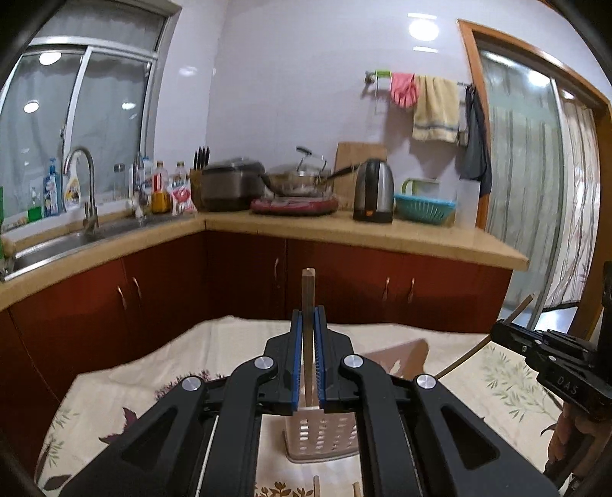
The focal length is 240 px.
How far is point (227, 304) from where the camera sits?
0.931 meters

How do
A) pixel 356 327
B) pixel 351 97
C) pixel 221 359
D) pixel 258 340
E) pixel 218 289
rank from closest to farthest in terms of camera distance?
pixel 221 359, pixel 258 340, pixel 356 327, pixel 218 289, pixel 351 97

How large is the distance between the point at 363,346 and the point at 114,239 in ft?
2.402

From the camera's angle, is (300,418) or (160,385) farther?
(160,385)

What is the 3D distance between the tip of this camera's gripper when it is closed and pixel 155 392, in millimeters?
372

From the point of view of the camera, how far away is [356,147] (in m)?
1.088

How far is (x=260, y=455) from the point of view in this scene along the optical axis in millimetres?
224

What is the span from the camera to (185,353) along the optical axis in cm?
43.6

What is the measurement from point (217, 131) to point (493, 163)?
1.839 metres

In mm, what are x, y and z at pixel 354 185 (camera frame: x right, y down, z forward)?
(228, -353, 1097)

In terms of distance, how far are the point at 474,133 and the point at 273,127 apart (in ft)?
3.608

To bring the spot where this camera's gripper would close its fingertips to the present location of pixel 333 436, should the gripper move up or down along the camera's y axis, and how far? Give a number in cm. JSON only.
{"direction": "down", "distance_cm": 16.4}

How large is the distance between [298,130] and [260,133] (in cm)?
25.2

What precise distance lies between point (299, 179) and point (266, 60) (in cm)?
101.7

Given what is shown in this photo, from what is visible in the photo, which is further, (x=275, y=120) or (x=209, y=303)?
(x=275, y=120)

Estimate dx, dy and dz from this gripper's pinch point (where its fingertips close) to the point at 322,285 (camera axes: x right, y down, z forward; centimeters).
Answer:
(4.7, 5.6, 61.6)

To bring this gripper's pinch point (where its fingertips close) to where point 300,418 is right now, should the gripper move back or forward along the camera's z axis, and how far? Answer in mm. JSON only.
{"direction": "forward", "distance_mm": 49}

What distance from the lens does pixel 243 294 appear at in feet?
2.899

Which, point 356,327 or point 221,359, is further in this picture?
point 356,327

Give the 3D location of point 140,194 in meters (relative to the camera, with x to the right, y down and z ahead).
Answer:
(-0.835, -0.315, 0.927)

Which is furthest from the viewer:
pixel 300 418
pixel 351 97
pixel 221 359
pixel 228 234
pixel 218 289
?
pixel 351 97

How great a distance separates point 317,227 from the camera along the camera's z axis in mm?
715

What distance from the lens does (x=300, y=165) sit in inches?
33.07

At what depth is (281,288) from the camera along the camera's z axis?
2.651ft

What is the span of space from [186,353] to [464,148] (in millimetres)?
1376

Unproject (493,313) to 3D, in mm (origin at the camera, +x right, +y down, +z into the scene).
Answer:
(602, 181, 567)

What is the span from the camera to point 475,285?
0.572 m
